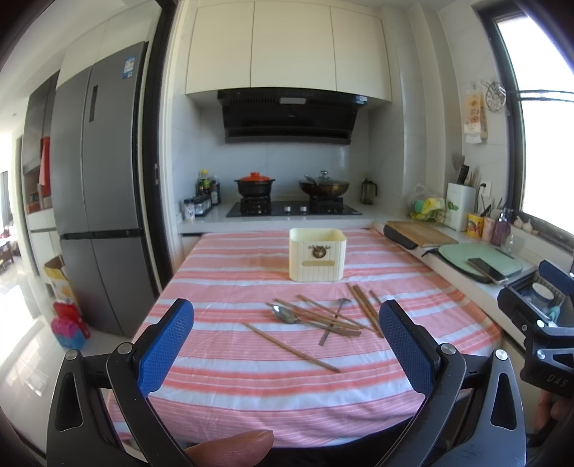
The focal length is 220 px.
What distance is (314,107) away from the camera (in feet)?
4.08

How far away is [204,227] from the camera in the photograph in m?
1.05

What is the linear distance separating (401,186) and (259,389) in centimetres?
127.2

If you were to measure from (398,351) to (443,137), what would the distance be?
1.35m

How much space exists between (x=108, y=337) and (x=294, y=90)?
6.790ft

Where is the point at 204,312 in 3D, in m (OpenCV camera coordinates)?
(-0.192, 0.178, 0.486)

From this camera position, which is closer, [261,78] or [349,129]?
[261,78]

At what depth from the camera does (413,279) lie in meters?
0.62

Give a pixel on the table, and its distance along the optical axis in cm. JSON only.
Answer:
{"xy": [251, 402], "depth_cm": 26.7}

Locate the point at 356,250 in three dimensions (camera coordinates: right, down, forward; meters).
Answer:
(0.283, 0.050, 0.843)

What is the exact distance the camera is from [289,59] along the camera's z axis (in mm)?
980

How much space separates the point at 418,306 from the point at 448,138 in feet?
3.42

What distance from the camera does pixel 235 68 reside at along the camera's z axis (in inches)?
38.21

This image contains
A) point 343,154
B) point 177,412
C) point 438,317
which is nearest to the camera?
point 177,412

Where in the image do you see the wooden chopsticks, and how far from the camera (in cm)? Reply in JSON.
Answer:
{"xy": [316, 316], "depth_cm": 48.3}

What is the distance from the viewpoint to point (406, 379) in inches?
11.23

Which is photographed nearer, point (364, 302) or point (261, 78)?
point (364, 302)

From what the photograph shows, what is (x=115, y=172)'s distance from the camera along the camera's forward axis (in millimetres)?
852

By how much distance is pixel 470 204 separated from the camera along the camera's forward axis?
88.4 centimetres
